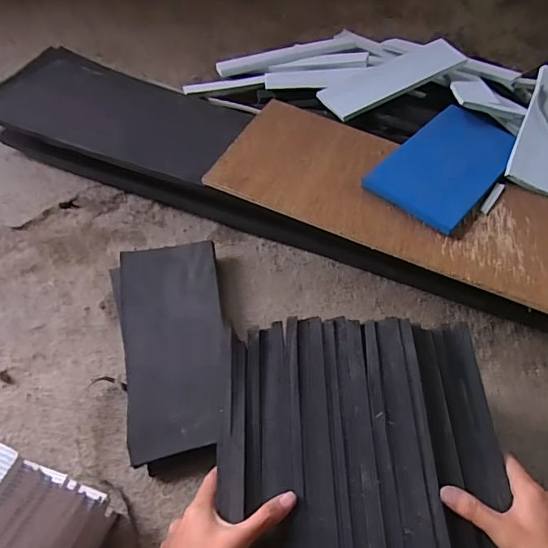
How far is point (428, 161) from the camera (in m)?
0.713
